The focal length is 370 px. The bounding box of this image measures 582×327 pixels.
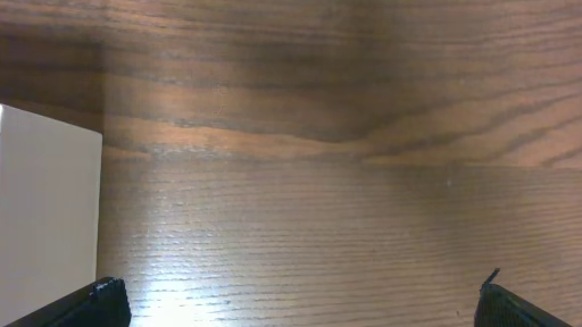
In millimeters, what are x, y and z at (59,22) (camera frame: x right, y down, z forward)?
(-138, -85, 224)

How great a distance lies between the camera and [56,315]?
2.77 inches

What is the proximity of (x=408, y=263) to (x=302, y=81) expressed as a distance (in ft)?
0.48

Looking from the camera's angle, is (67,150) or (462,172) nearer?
(67,150)

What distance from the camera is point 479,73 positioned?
270mm

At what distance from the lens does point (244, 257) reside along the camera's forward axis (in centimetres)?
23.7

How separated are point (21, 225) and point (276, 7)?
0.623 ft

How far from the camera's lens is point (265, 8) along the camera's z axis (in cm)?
24.5

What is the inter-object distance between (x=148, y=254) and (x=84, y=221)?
4.3 centimetres

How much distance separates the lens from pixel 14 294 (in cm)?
13.5

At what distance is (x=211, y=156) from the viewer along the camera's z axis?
236 mm

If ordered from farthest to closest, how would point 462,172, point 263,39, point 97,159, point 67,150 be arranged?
point 462,172 → point 263,39 → point 97,159 → point 67,150

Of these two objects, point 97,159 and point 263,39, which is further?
point 263,39

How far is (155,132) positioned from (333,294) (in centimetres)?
15.7

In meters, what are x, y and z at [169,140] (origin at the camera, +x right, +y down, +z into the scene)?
(-0.075, -0.014, 0.232)

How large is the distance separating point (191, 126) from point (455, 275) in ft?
0.69

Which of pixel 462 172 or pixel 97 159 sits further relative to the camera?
pixel 462 172

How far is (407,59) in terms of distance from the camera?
0.855 ft

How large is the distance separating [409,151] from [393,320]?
0.12 meters

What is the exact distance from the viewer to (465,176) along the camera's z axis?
0.27 m

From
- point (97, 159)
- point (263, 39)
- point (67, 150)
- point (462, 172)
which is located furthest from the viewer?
point (462, 172)

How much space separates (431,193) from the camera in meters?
0.26

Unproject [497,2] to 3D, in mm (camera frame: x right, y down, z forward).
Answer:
(154, -120, 274)
